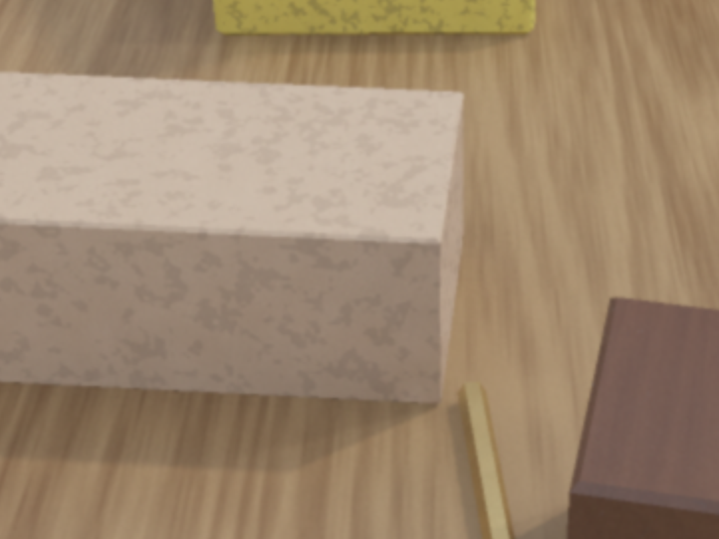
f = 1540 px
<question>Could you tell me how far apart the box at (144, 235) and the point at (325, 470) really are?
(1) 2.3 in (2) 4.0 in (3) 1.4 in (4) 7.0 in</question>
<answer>(1) 2.3 in</answer>
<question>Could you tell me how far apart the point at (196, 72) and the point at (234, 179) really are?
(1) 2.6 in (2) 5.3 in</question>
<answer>(2) 5.3 in</answer>
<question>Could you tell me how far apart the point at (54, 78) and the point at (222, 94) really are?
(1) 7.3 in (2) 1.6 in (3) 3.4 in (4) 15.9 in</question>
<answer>(2) 1.6 in</answer>
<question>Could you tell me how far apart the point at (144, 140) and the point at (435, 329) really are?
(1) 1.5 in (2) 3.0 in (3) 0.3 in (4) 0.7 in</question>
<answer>(2) 3.0 in</answer>
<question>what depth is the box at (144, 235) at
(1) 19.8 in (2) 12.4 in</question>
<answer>(2) 12.4 in</answer>
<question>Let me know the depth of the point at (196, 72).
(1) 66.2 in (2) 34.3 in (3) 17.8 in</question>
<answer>(3) 17.8 in</answer>
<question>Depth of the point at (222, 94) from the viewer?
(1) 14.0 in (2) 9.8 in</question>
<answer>(1) 14.0 in</answer>
